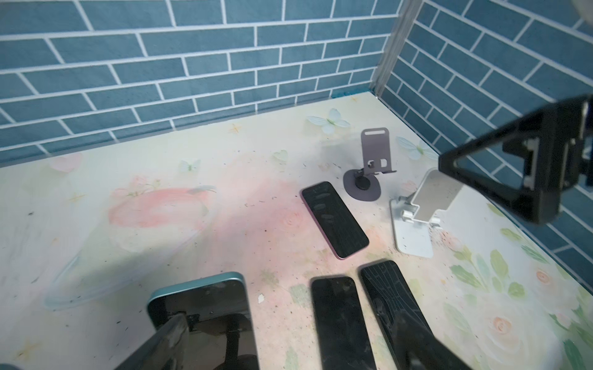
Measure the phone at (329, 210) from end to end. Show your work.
Actual size ~ 14.5 cm
Endpoints: (314, 185), (355, 252)
Size in the image = sqrt((355 - 314)**2 + (252 - 185)**2) = 79 px
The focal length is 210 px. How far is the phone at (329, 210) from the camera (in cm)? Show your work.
Distance = focal length * actual size / size in the image = 210 * 14.5 / 79 = 38.5 cm
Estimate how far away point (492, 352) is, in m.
0.31
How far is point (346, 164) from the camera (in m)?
0.49
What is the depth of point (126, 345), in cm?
27.0
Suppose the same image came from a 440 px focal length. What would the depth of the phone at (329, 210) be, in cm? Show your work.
Distance = focal length * actual size / size in the image = 440 * 14.5 / 79 = 80.8 cm
